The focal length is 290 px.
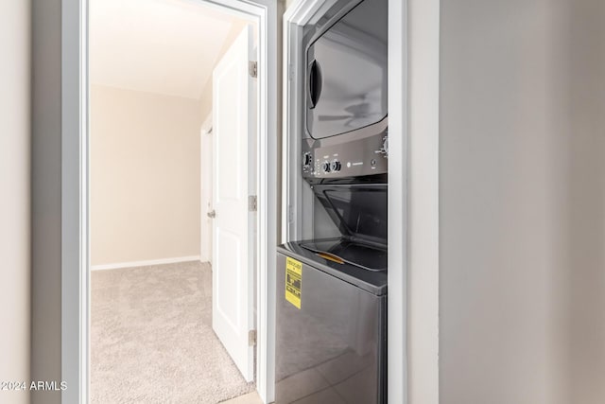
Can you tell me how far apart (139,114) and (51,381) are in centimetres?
427

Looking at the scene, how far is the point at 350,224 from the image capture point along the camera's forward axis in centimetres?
147

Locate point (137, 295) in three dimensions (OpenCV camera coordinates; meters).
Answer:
(-1.85, 1.05, 3.26)

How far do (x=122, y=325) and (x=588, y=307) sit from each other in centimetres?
298

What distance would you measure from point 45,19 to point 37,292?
985mm

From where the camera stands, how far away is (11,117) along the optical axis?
0.79 m

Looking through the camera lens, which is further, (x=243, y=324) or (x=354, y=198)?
(x=243, y=324)

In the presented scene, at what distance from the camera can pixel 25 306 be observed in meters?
0.95

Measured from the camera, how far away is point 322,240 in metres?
1.48

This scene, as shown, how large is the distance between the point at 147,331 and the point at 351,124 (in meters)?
2.36

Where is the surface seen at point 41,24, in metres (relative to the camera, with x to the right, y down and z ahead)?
(-0.94, -0.64, 1.05)

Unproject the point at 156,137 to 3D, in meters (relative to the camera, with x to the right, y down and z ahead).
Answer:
(-2.31, -1.02, 4.61)

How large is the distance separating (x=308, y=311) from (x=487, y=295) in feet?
2.03

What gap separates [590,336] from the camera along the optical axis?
0.62m

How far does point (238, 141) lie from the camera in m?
1.88

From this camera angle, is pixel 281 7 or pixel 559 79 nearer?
pixel 559 79

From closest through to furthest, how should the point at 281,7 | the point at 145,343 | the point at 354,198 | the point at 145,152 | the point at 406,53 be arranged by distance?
the point at 406,53
the point at 354,198
the point at 281,7
the point at 145,343
the point at 145,152

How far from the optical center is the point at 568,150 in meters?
0.63

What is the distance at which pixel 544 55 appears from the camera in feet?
2.09

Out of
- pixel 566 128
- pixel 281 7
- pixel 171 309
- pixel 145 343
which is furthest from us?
pixel 171 309

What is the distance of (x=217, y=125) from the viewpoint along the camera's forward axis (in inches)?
90.5

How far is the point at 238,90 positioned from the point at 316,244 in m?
1.16

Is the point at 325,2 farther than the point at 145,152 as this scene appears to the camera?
No
